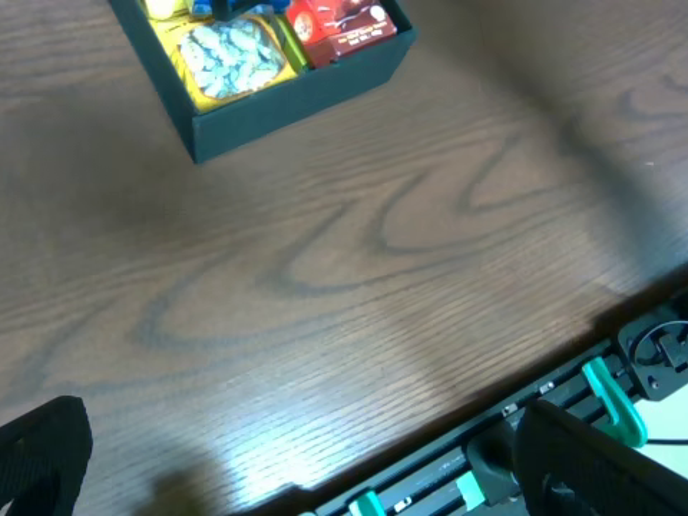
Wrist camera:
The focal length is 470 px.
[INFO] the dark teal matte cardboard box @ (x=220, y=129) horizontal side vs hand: Left.
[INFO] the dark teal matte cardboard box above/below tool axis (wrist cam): Up 0.3cm.
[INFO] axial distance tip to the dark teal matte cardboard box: 29.7cm.
